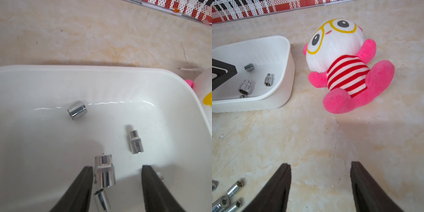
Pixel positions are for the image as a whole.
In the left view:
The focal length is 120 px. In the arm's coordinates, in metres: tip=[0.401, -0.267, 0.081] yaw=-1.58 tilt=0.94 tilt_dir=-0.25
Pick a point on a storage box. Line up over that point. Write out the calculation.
Storage box: at (37, 82)
Going straight down, the gripper lands at: (101, 169)
Error right in the image: about -0.078 m
Error up in the image: about 0.076 m
Image right, in the arm's axes = (cos(yaw), sin(yaw)) = (cos(-1.58), sin(-1.58)) = (-0.009, -1.000)
Image up, in the arm's axes = (-sin(yaw), cos(yaw)) = (1.000, -0.009)
Move = error right * image right + error up * image up = -0.078 * (-0.009, -1.000) + 0.076 * (1.000, -0.009) = (0.077, 0.077) m
Goal = tip + move = (0.401, -0.267) + (0.077, 0.077) = (0.478, -0.190) m
Length of the move = sqrt(0.077^2 + 0.077^2) = 0.109 m
Lined up to begin with (within 0.02 m)? 0.109 >= 0.02, so no
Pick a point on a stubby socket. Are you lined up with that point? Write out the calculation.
Stubby socket: at (77, 110)
Going straight down, the gripper lands at: (101, 169)
Error right in the image: about -0.038 m
Error up in the image: about 0.066 m
Image right, in the arm's axes = (cos(yaw), sin(yaw)) = (cos(-1.58), sin(-1.58)) = (-0.009, -1.000)
Image up, in the arm's axes = (-sin(yaw), cos(yaw)) = (1.000, -0.009)
Move = error right * image right + error up * image up = -0.038 * (-0.009, -1.000) + 0.066 * (1.000, -0.009) = (0.066, 0.037) m
Goal = tip + move = (0.401, -0.267) + (0.066, 0.037) = (0.467, -0.230) m
Length of the move = sqrt(0.066^2 + 0.037^2) = 0.076 m
Lined up (within 0.02 m)? 0.076 >= 0.02, so no
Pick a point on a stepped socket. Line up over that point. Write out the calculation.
Stepped socket: at (136, 142)
Going straight down, the gripper lands at: (101, 169)
Error right in the image: about 0.046 m
Error up in the image: about 0.030 m
Image right, in the arm's axes = (cos(yaw), sin(yaw)) = (cos(-1.58), sin(-1.58)) = (-0.009, -1.000)
Image up, in the arm's axes = (-sin(yaw), cos(yaw)) = (1.000, -0.009)
Move = error right * image right + error up * image up = 0.046 * (-0.009, -1.000) + 0.030 * (1.000, -0.009) = (0.030, -0.046) m
Goal = tip + move = (0.401, -0.267) + (0.030, -0.046) = (0.431, -0.313) m
Length of the move = sqrt(0.030^2 + (-0.046)^2) = 0.055 m
Lined up to begin with (within 0.02 m)? 0.055 >= 0.02, so no
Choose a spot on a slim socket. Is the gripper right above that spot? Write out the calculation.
Slim socket: at (101, 200)
Going straight down, the gripper lands at: (101, 169)
Error right in the image: about 0.002 m
Error up in the image: about -0.030 m
Image right, in the arm's axes = (cos(yaw), sin(yaw)) = (cos(-1.58), sin(-1.58)) = (-0.009, -1.000)
Image up, in the arm's axes = (-sin(yaw), cos(yaw)) = (1.000, -0.009)
Move = error right * image right + error up * image up = 0.002 * (-0.009, -1.000) + (-0.030) * (1.000, -0.009) = (-0.030, -0.002) m
Goal = tip + move = (0.401, -0.267) + (-0.030, -0.002) = (0.371, -0.269) m
Length of the move = sqrt((-0.030)^2 + (-0.002)^2) = 0.030 m
Lined up (within 0.02 m)? 0.030 >= 0.02, so no
